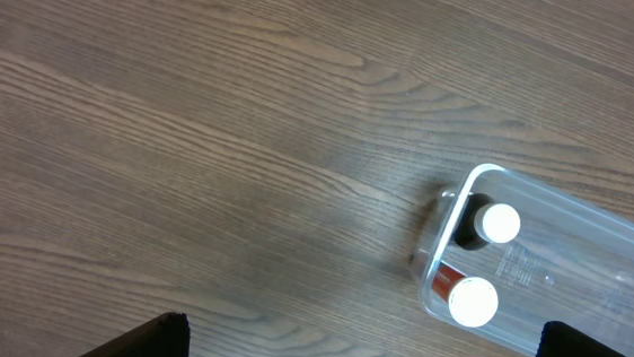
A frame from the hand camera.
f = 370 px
Could you estimate how far the white cap @ (472, 295) is from the fingertips of the gripper? [m]
Answer: The white cap @ (472, 295) sits 0.17 m from the gripper's fingertips.
Is the container @ (588, 271) inside 0.16 m of the manipulator's finger tips? Return a boolean.
Answer: false
